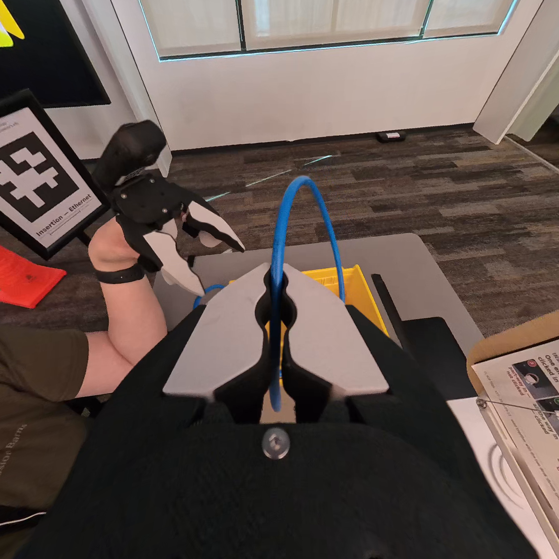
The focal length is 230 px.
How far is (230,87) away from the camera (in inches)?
83.32

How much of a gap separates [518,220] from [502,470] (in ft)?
6.91

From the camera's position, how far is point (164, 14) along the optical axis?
1782mm

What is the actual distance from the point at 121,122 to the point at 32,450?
256.6 cm

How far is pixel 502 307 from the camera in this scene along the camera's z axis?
133.2 cm

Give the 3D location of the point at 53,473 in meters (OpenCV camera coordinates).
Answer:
(-0.325, 0.279, 0.338)

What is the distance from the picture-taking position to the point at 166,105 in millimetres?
2168

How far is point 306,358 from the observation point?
0.241 ft

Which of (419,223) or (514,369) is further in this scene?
(419,223)

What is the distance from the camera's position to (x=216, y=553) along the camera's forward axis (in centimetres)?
3.7

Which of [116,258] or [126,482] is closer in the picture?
[126,482]

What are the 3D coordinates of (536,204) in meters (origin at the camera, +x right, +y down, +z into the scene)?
(2.027, -0.591, 1.848)

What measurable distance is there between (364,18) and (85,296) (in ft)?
9.84

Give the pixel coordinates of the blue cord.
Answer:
(281, 227)

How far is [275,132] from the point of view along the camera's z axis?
2448 millimetres

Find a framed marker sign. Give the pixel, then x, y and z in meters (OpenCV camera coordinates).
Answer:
[39, 181], at (-0.590, -0.240, 0.577)

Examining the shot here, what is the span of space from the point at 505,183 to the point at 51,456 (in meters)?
3.04

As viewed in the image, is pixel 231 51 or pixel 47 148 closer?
pixel 47 148

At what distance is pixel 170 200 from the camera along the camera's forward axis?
0.29 m
